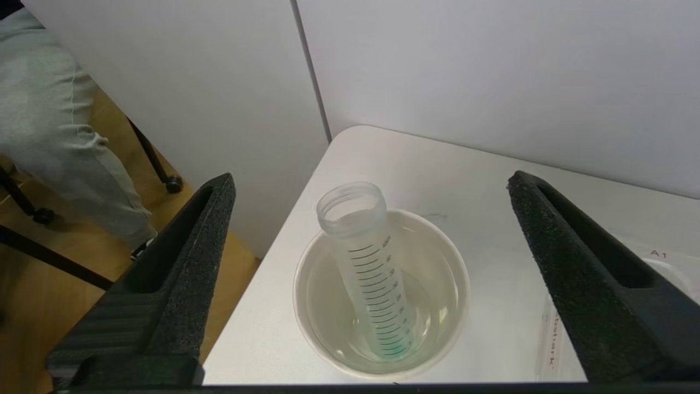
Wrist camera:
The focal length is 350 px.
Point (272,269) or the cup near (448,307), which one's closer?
The cup near (448,307)
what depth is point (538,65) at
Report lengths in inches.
9.0 in
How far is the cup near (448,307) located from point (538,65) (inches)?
6.8 in
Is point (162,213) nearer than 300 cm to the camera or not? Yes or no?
Yes
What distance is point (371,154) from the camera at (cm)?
33.1 cm
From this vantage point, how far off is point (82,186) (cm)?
84.5 cm
